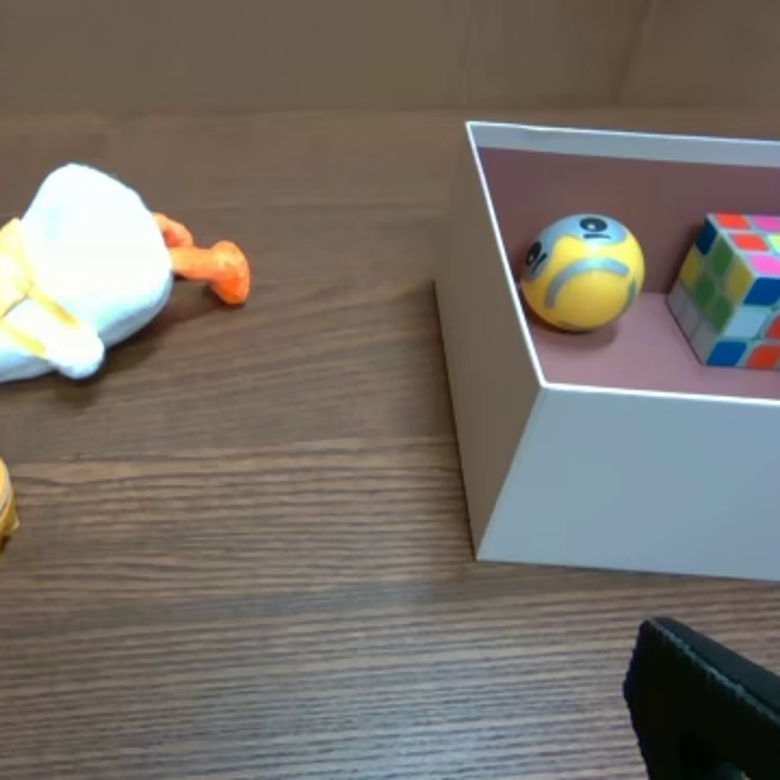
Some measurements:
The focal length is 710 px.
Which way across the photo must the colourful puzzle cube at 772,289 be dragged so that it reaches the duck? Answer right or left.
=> left
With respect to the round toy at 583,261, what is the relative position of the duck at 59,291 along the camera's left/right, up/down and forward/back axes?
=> 23.9 cm to the left, 1.9 cm down and 3.1 cm back
